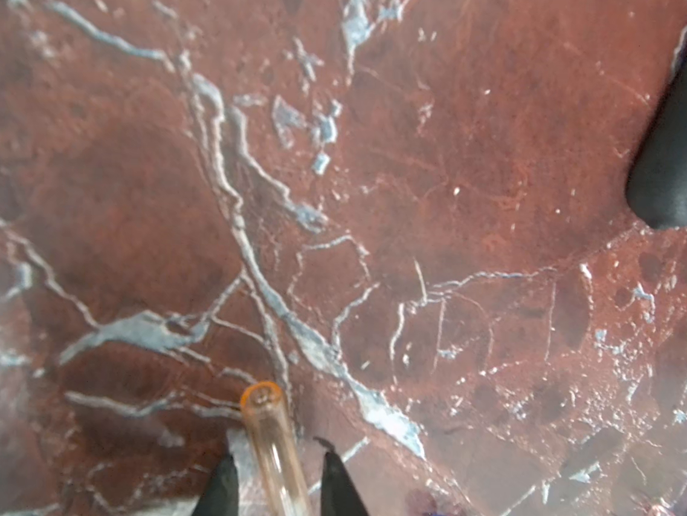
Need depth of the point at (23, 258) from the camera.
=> 64 millimeters
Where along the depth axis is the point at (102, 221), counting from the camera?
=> 69 millimeters
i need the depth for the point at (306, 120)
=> 86 millimeters
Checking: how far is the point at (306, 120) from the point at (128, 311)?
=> 52 millimeters
